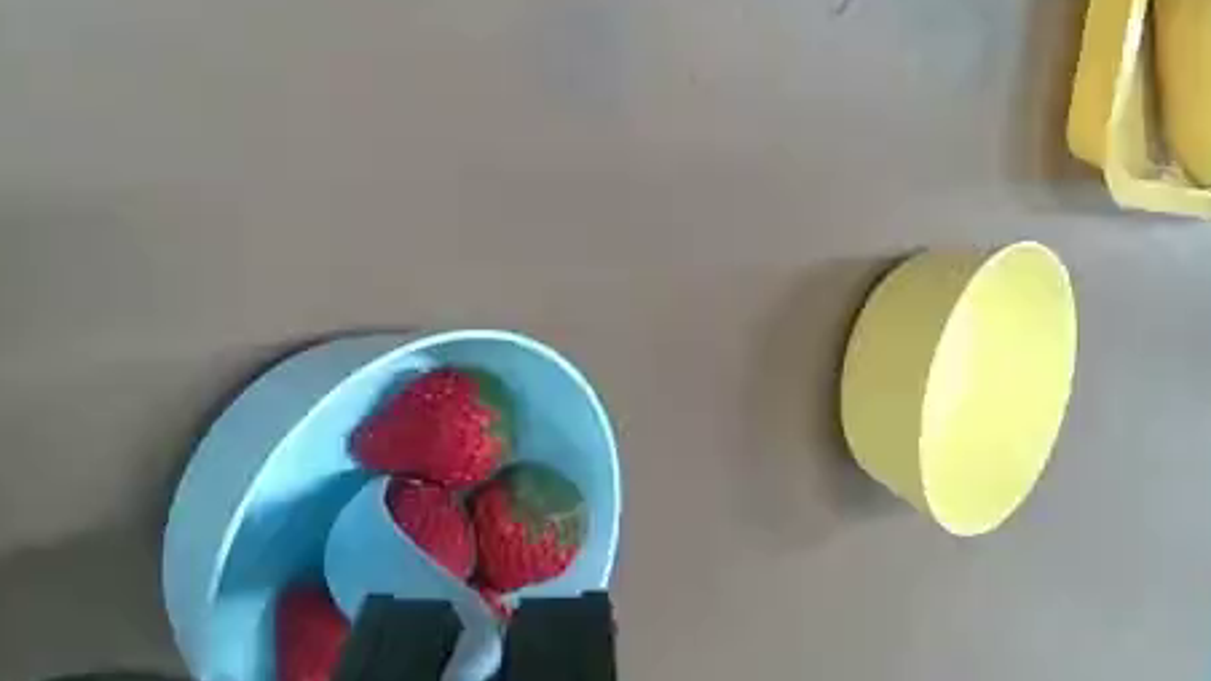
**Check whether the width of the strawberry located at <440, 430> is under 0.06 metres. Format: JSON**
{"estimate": true}

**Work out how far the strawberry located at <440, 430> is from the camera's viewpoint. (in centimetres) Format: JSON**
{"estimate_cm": 25.2}

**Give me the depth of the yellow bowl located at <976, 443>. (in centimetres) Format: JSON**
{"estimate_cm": 45.0}

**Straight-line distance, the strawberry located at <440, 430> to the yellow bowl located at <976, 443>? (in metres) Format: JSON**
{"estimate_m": 0.292}

